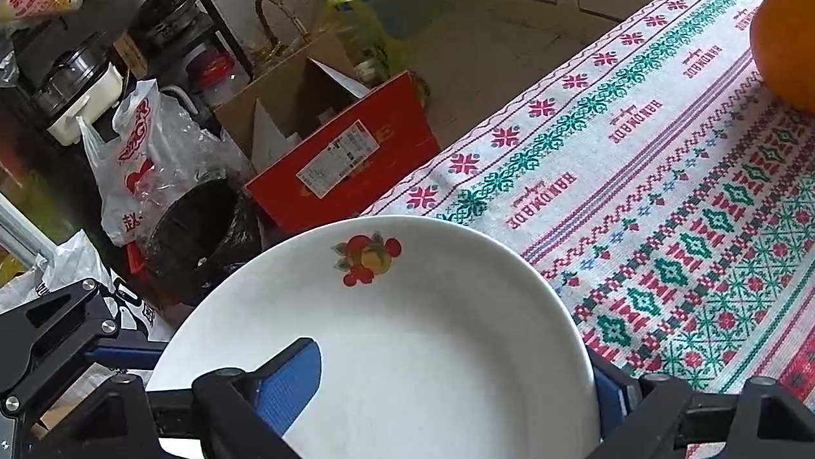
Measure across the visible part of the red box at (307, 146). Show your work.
Physical span ≈ 29.6 cm
Opposite edges: (247, 187), (410, 77)
Span in the image = √((410 - 247)² + (187 - 77)²) = 197 px
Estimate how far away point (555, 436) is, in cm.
11.9
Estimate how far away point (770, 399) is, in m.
0.076
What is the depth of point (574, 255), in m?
0.198
